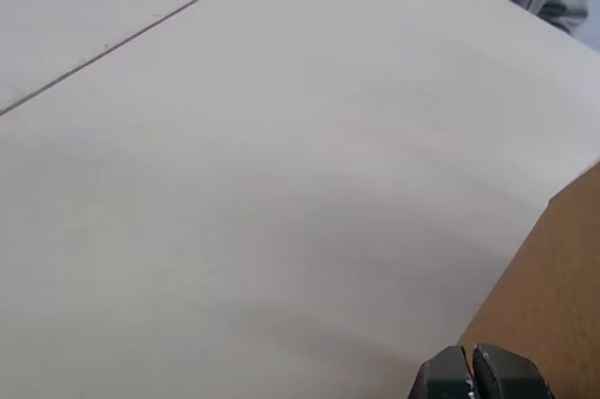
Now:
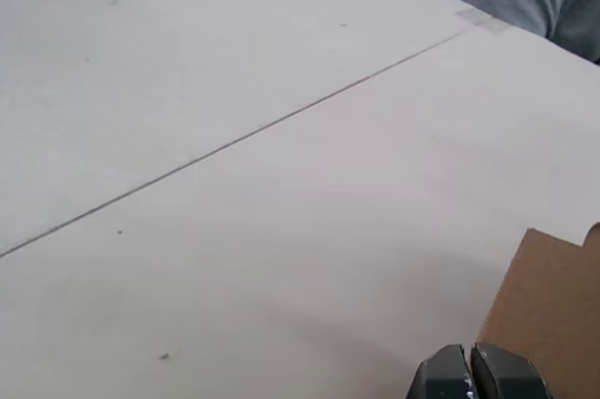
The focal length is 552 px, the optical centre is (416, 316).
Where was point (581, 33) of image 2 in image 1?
out of view
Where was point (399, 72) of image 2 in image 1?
out of view
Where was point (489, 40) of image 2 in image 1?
out of view
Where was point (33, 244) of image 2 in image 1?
out of view
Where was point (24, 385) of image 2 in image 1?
out of view
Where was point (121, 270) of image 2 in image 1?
out of view
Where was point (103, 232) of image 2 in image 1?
out of view
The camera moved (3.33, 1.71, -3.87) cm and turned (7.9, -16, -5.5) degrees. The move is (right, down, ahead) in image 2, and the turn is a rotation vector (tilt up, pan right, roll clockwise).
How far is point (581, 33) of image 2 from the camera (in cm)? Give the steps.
In image 1: out of view, so can't triangulate
Depth ≈ 88.5 cm
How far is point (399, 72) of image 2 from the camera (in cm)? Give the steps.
In image 1: out of view, so can't triangulate
Depth ≈ 34.6 cm
